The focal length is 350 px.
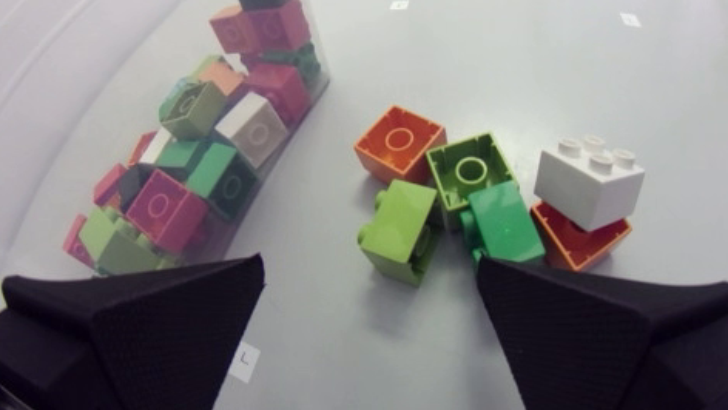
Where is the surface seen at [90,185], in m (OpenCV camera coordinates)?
(-0.099, -0.004, 0.098)

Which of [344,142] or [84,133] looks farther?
[344,142]

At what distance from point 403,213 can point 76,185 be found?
0.122 meters

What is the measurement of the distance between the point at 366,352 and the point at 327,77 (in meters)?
0.175

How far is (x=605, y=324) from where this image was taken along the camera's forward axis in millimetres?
48

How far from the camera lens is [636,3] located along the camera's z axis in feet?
0.622

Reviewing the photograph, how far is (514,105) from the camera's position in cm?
17.7

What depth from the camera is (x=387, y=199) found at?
0.134 metres

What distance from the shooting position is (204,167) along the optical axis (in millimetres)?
152

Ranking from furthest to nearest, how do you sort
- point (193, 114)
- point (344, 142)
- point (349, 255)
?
point (344, 142)
point (349, 255)
point (193, 114)

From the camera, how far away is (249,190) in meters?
0.188

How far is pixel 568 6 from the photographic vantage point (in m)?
0.207

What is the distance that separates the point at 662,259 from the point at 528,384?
102 millimetres

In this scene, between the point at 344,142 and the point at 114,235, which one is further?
the point at 344,142

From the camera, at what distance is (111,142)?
103 millimetres

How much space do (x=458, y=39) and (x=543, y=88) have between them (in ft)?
0.245

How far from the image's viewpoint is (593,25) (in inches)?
7.50

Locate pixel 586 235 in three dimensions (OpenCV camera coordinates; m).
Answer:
(0.084, 0.013, 0.113)

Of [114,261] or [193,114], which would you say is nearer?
[114,261]

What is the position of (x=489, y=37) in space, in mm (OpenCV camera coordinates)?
(87, -114, 210)

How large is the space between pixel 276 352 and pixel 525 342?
0.370 ft

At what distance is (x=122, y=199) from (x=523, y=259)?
0.488ft

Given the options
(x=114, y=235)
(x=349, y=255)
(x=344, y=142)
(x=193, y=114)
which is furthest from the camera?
(x=344, y=142)
